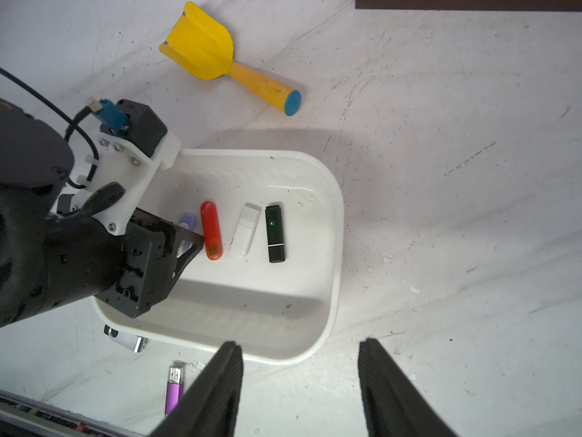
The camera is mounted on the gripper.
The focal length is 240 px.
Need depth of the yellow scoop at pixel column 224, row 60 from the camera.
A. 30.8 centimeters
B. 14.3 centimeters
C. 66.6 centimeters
A. 30.8 centimeters

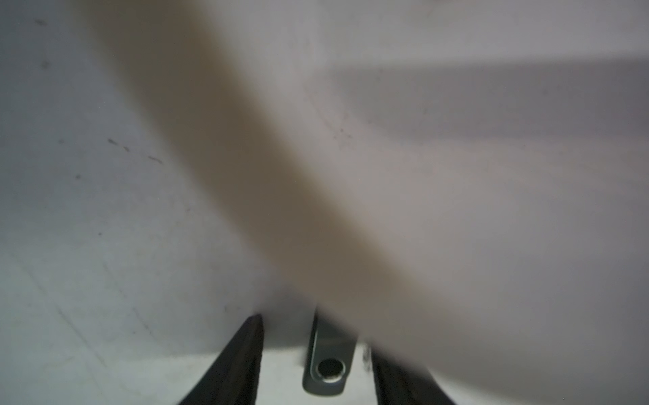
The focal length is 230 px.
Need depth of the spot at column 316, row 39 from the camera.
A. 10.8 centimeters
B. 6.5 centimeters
B. 6.5 centimeters

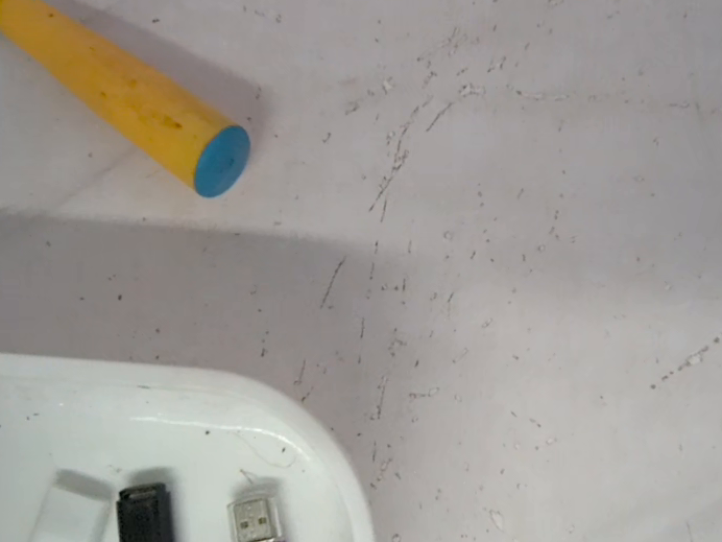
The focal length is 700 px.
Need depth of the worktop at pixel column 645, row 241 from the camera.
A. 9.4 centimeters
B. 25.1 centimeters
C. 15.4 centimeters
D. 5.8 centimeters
B. 25.1 centimeters

